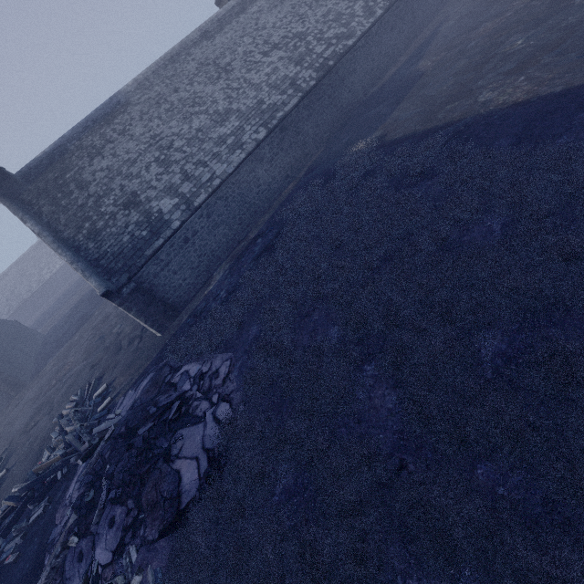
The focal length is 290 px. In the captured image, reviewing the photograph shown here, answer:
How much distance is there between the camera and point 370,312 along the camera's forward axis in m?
6.98

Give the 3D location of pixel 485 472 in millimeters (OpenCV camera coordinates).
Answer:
(2757, 2563, 4152)

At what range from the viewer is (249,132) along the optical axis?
15836 millimetres

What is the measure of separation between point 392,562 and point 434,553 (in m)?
0.59

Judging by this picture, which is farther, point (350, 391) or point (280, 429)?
point (280, 429)

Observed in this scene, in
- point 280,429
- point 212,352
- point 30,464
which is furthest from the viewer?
point 30,464

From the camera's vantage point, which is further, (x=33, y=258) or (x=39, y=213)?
(x=33, y=258)

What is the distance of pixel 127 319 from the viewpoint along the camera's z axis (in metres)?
19.3

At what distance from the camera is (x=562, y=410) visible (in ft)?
13.2

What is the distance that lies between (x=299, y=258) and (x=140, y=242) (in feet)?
27.0

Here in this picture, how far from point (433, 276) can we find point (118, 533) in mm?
9973

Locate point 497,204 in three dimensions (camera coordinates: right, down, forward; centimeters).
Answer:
(473, -200, 671)

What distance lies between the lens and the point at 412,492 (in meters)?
4.32

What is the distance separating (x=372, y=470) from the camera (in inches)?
190

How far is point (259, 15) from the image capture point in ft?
63.7

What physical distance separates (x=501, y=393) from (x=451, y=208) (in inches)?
199

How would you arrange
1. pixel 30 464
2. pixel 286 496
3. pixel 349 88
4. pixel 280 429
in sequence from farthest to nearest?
pixel 349 88
pixel 30 464
pixel 280 429
pixel 286 496

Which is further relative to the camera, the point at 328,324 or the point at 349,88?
the point at 349,88

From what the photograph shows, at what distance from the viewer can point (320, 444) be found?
5.75m

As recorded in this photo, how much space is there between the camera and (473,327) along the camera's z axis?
554 cm

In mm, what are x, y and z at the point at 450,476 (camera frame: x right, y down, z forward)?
(2281, 2662, 4207)

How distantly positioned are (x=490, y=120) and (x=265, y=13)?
18.3 meters

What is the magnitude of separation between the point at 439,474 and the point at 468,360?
6.22ft
